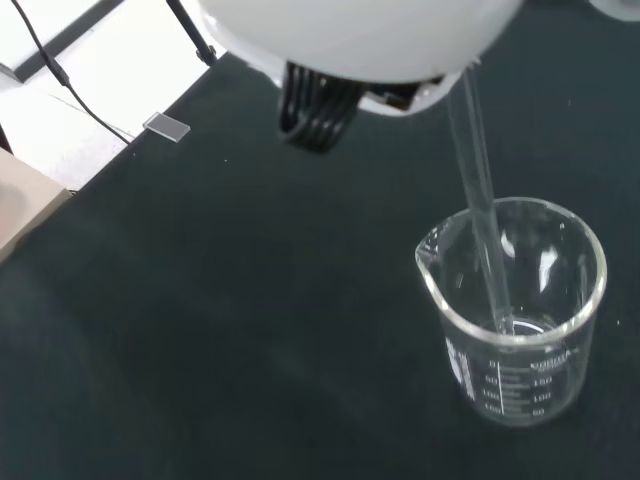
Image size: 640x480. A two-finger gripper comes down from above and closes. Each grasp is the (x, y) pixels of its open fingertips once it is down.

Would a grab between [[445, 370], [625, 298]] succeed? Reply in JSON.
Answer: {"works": true}

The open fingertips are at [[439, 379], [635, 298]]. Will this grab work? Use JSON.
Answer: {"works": true}

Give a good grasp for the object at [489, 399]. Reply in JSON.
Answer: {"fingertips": [[402, 299], [621, 297]]}

